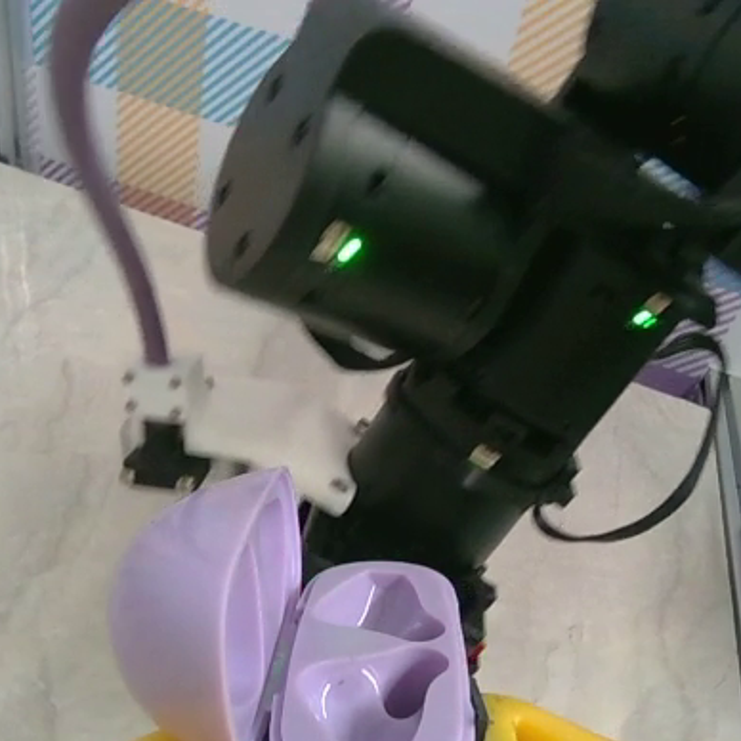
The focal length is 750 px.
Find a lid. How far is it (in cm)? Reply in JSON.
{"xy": [209, 581], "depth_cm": 7.0}
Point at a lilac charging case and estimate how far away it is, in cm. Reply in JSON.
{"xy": [348, 667], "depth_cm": 8.1}
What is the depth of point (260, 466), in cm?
22.8
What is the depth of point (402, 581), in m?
0.10
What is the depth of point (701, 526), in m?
0.52
